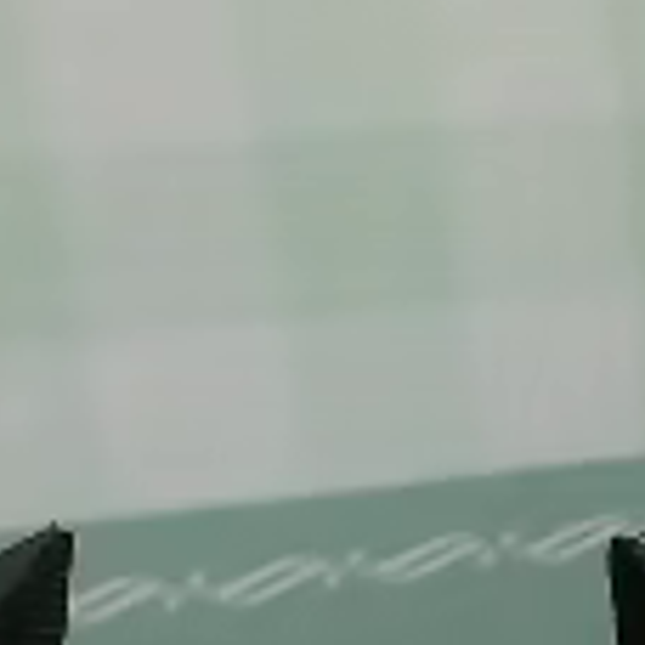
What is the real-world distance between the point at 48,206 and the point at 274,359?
2.16 inches

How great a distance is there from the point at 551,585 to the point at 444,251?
0.266 ft

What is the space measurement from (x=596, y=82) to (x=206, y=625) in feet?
0.465

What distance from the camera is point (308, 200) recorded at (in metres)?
0.277

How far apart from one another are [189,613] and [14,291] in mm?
78

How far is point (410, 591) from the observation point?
0.977 ft

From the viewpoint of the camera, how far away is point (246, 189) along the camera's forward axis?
27.5 centimetres

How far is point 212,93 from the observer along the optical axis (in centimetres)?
27.0

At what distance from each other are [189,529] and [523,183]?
10.1 centimetres

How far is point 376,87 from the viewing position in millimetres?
276

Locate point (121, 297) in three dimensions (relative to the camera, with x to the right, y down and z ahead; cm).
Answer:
(-4.0, -0.5, 27.4)

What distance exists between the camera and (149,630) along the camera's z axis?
0.288 meters

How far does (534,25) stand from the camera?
281mm

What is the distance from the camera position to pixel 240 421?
283 millimetres

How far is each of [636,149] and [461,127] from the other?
0.039 m

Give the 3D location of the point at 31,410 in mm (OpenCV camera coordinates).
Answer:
(-58, 18, 274)

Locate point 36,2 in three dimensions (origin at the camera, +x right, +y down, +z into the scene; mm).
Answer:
(-54, -60, 261)

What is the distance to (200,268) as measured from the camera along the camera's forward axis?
0.904 feet
